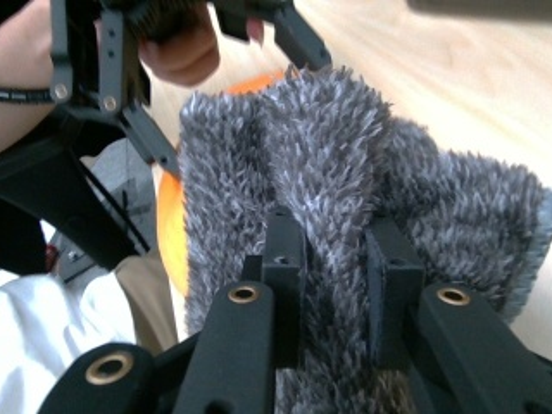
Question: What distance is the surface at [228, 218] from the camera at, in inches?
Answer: Around 3.9in.

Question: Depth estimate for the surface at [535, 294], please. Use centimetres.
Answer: I'd say 15.6cm.

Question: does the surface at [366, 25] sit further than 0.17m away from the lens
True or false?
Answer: true

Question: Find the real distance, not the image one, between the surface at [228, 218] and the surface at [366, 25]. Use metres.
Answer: Best guess: 0.289m.

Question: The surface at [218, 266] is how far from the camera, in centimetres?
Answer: I'd say 10.3cm.

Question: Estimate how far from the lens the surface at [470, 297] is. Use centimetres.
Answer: Roughly 6.7cm from the viewpoint.

